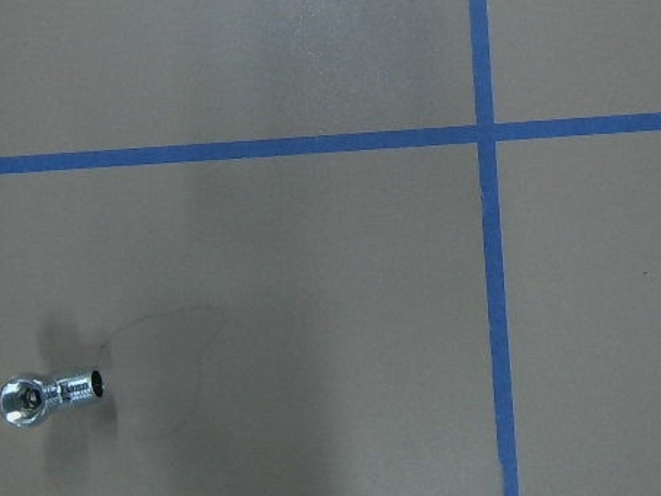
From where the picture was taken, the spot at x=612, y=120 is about 38.9 cm away.
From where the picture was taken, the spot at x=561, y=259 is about 38.4 cm away.
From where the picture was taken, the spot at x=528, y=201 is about 38.7 cm away.
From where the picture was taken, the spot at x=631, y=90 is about 39.0 cm away.
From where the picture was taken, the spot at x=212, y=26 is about 40.0 cm away.
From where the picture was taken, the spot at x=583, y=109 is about 39.0 cm away.
